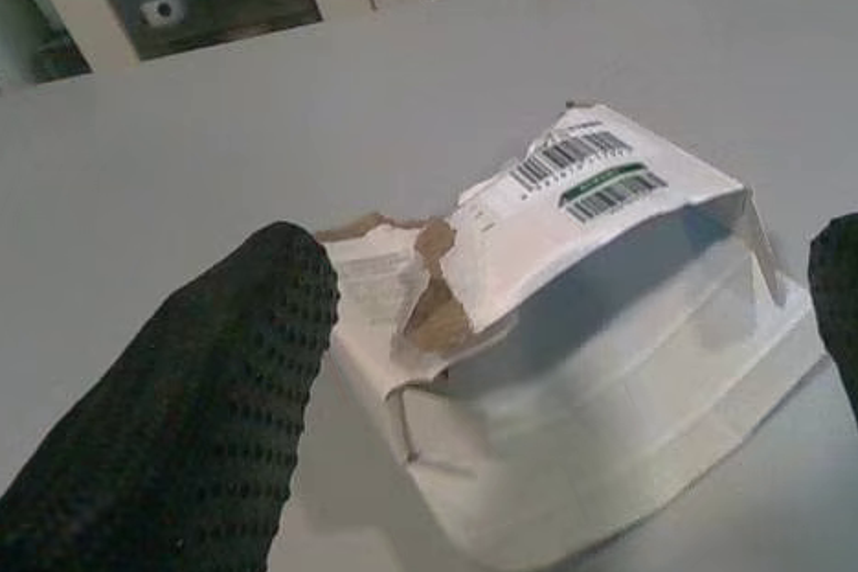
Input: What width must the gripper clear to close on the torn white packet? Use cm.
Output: 10.3 centimetres
